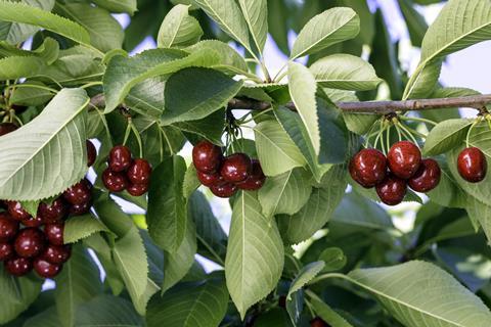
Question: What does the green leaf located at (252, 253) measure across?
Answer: 1.4 inches.

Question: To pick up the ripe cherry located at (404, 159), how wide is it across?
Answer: 0.9 inches.

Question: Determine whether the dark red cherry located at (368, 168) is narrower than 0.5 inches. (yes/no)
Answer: No.

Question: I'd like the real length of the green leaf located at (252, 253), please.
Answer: 3.2 inches.

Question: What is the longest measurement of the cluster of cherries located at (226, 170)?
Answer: 1.8 inches.

